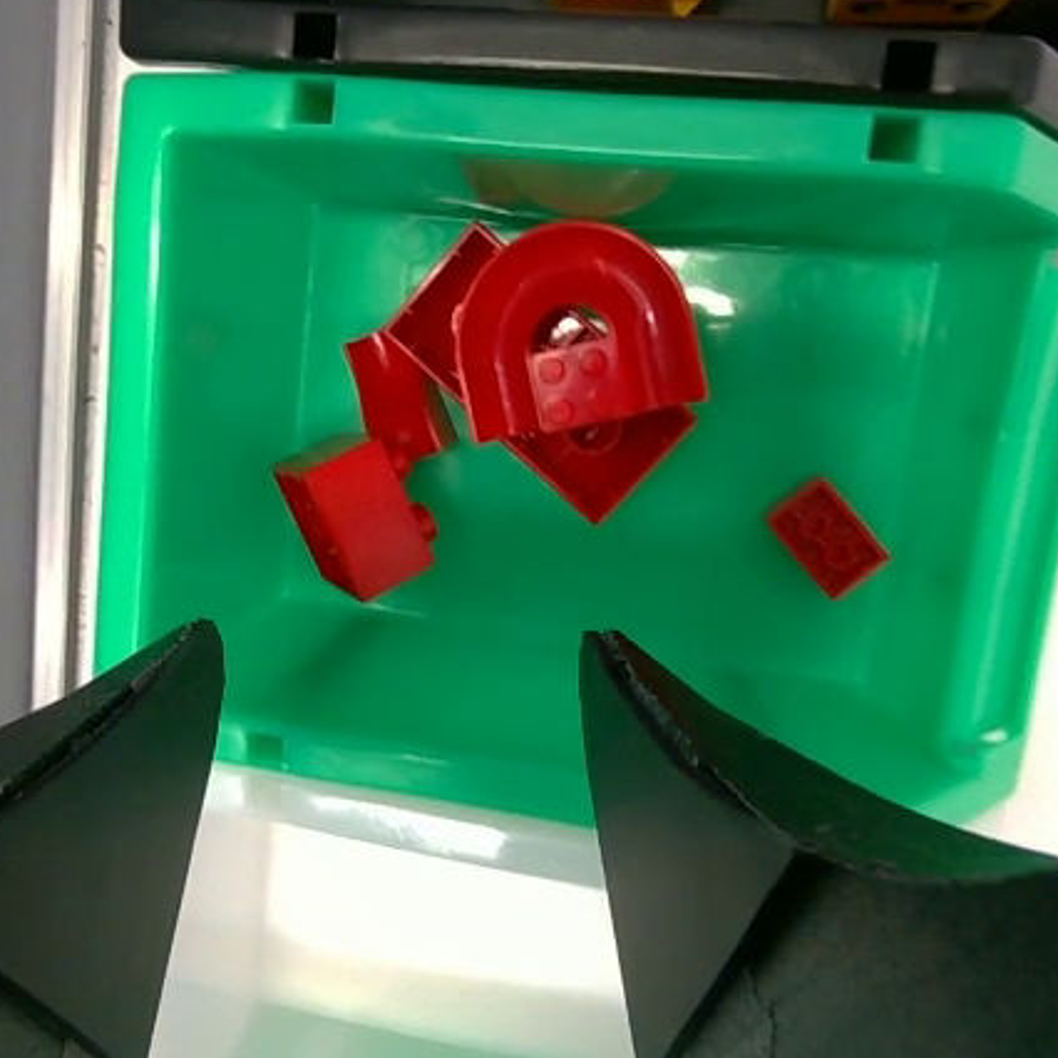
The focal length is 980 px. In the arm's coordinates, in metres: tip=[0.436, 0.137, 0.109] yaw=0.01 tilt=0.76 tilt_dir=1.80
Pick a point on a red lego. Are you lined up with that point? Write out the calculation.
Red lego: pixel (818, 522)
Going straight down, the gripper lands at: (490, 546)
Gap right in the image ≈ 0.075 m
Gap up in the image ≈ 0.010 m
Image right, in the arm's axes = (cos(yaw), sin(yaw)) = (cos(0.01), sin(0.01)) = (1.000, 0.010)
Image up, in the arm's axes = (-sin(yaw), cos(yaw)) = (-0.010, 1.000)
Move = gap right × image right + gap up × image up = 0.075 × (1.000, 0.010) + 0.010 × (-0.010, 1.000) = (0.075, 0.011) m
Goal = tip + move = (0.436, 0.137) + (0.075, 0.011) = (0.511, 0.148) m
Length of the move = √(0.075² + 0.011²) = 0.076 m
Lined up (within 0.02 m)? 0.076 ≥ 0.02, so no
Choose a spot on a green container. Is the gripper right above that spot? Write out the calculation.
Green container: pixel (905, 274)
Going straight down, the gripper lands at: (490, 546)
Gap right in the image ≈ 0.091 m
Gap up in the image ≈ 0.065 m
Image right, in the arm's axes = (cos(yaw), sin(yaw)) = (cos(0.01), sin(0.01)) = (1.000, 0.010)
Image up, in the arm's axes = (-sin(yaw), cos(yaw)) = (-0.010, 1.000)
Move = gap right × image right + gap up × image up = 0.091 × (1.000, 0.010) + 0.065 × (-0.010, 1.000) = (0.090, 0.066) m
Goal = tip + move = (0.436, 0.137) + (0.090, 0.066) = (0.526, 0.203) m
Length of the move = √(0.090² + 0.066²) = 0.112 m
Lined up (within 0.02 m)? 0.112 ≥ 0.02, so no
